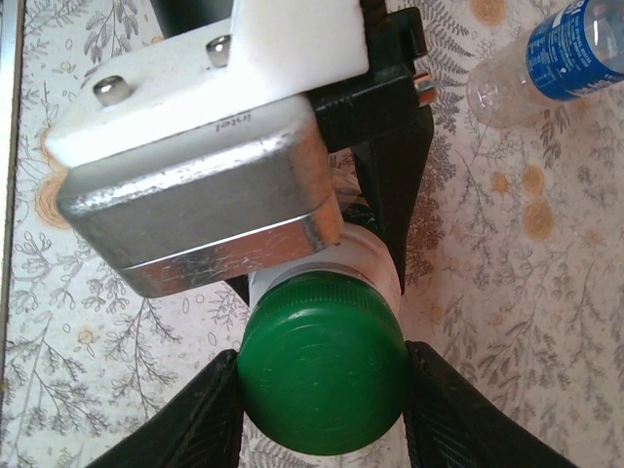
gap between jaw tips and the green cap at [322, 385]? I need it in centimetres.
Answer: 1.4
